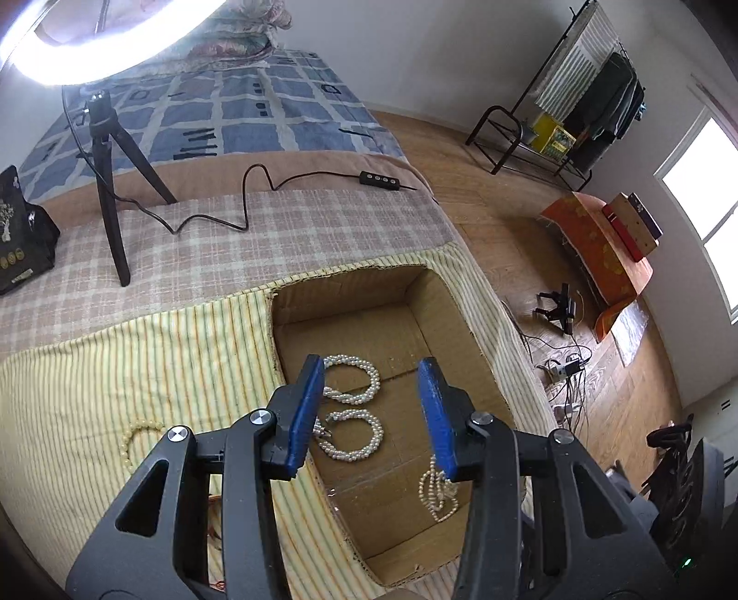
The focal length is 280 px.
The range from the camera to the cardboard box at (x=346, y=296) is 269 millimetres.
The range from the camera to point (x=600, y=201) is 1362 millimetres.
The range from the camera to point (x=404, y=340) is 297 millimetres.
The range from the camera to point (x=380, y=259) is 350 millimetres.
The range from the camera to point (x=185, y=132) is 399 millimetres.
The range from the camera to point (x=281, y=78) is 676 millimetres.
